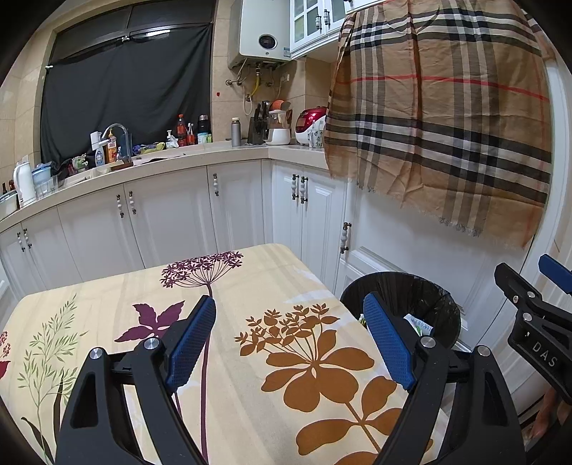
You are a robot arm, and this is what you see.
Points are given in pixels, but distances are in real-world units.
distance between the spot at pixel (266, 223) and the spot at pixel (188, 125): 0.95 m.
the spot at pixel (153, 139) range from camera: 1.23 m.
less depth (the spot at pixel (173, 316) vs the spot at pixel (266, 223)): The spot at pixel (173, 316).
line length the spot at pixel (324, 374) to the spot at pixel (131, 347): 0.26 m.
